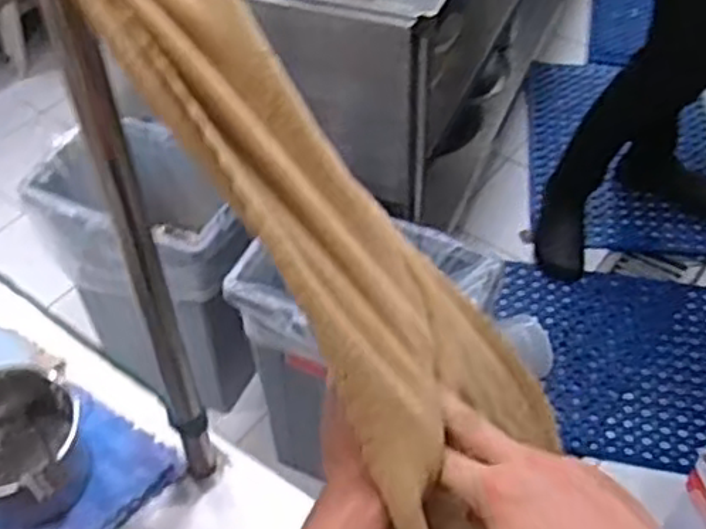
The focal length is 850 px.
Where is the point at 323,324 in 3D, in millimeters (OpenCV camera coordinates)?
(-15, 30, 421)

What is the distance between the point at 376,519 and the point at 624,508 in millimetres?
127

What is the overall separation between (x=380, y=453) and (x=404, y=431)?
18 mm

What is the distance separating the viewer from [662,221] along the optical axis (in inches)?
85.33

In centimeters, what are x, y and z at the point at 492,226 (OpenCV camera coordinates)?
(36.2, -9.8, 224.0)

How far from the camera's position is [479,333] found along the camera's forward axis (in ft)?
1.85

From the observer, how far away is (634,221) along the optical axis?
2.17 metres

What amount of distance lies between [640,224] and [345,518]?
73.77 inches

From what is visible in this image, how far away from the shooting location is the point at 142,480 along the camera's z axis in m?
0.74

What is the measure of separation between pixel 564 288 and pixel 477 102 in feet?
1.69

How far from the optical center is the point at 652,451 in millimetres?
1764

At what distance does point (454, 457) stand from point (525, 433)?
142 millimetres

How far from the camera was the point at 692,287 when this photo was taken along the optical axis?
2.03 m

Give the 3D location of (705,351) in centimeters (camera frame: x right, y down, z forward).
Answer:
(77.7, 19.2, 191.3)

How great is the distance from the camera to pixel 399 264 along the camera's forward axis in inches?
19.42

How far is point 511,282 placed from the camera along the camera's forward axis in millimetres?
2059

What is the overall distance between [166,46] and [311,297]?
0.443 feet

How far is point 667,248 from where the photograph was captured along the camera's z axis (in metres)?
2.16
